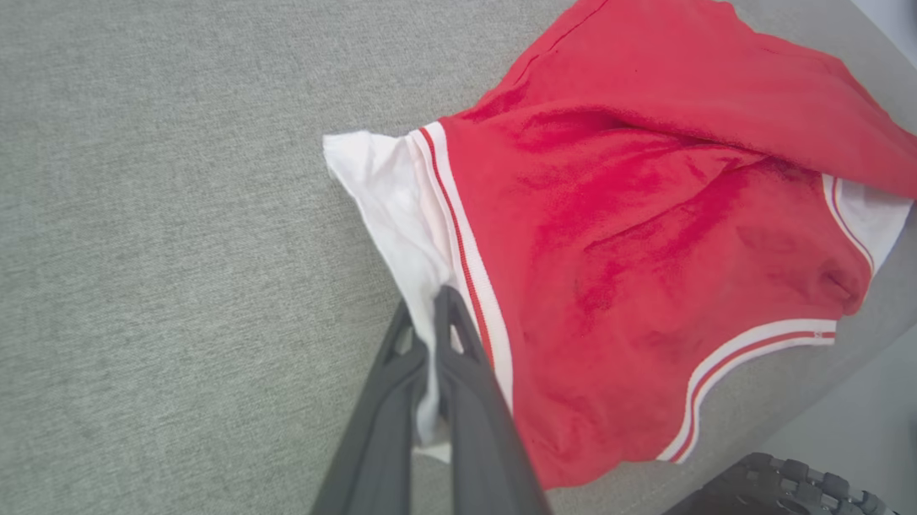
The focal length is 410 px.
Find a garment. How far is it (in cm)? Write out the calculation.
Position in the image: (660, 236)
Edges: (541, 36), (780, 348)
Size in the image = sqrt((780 - 541)^2 + (348 - 36)^2) = 393 px
Physical size: about 23.0 cm
Depth = focal length * physical size / size in the image = 410 * 23.0 / 393 = 24.0 cm
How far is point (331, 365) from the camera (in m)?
0.166
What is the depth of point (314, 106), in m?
0.205
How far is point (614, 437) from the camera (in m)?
0.180
